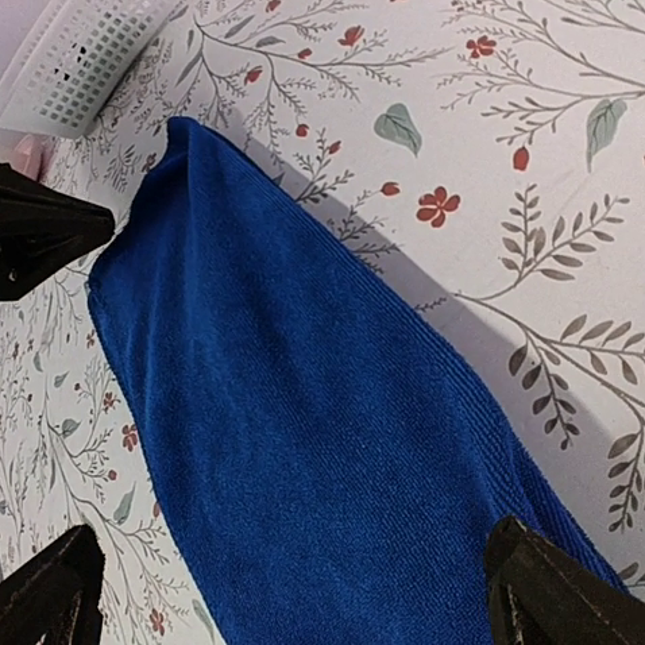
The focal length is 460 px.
Is the horizontal gap from the floral table cover at column 509, row 153 to the right edge bigger than half the image width? Format: JSON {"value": "no"}
Left or right: which direction should I push the floral table cover at column 509, row 153 to close its gap with the photo's centre line? Format: JSON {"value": "left"}
